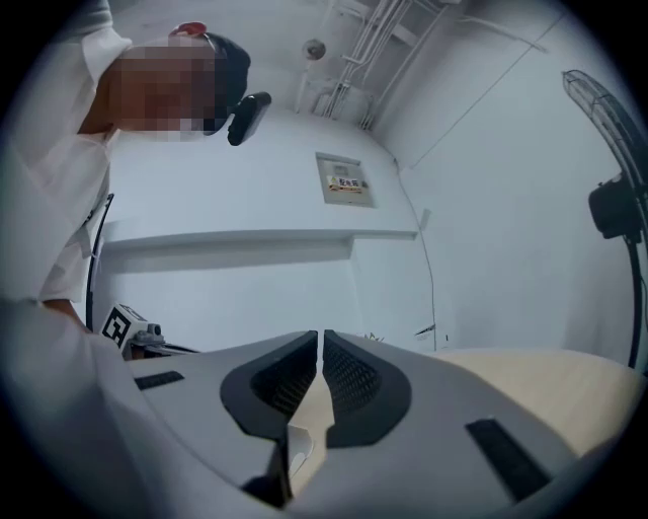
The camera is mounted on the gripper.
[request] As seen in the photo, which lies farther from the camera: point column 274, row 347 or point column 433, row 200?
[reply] Point column 433, row 200
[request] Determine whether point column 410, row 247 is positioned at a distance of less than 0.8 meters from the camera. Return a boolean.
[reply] False
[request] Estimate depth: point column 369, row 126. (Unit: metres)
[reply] Approximately 1.638 meters
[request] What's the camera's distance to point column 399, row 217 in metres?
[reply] Approximately 1.217 meters
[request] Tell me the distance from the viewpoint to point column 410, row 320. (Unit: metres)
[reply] Approximately 0.984 meters
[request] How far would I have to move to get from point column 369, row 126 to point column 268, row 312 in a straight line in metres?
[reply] Approximately 2.376 meters
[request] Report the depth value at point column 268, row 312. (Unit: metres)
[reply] Approximately 0.833 meters
